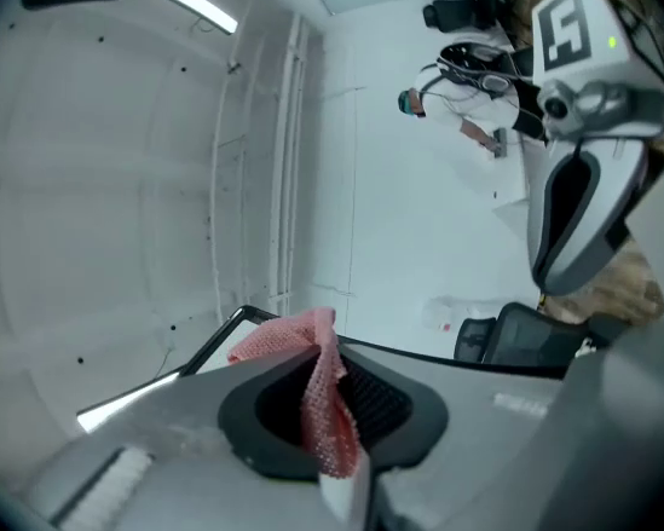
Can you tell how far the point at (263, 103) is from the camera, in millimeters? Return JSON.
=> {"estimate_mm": 1740}
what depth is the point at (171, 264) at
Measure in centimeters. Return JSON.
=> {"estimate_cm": 150.2}
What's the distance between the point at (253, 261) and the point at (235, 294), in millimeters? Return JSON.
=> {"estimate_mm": 572}
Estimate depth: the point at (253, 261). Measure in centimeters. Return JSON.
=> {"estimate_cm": 211.6}
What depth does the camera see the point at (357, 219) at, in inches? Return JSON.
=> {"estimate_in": 71.3}
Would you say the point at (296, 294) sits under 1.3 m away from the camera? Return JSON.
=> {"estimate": false}
